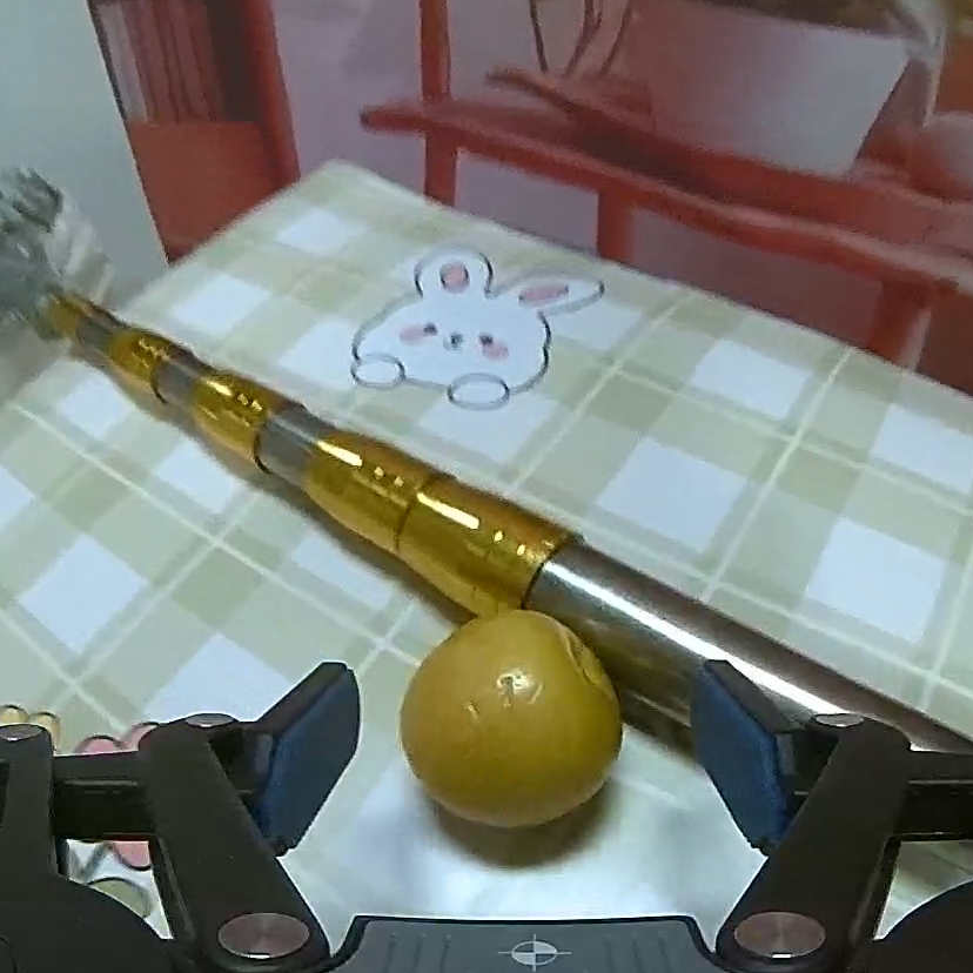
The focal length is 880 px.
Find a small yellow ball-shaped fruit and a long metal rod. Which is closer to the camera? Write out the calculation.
Small yellow ball-shaped fruit: at (508, 715), depth ≈ 16.7 cm
Long metal rod: at (482, 550), depth ≈ 21.6 cm
Depths: 16.7 < 21.6
Answer: small yellow ball-shaped fruit
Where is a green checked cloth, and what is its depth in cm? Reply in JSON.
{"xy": [84, 571], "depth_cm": 24.4}
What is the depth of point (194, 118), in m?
0.59
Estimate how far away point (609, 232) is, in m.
0.51
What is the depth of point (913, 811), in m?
0.08
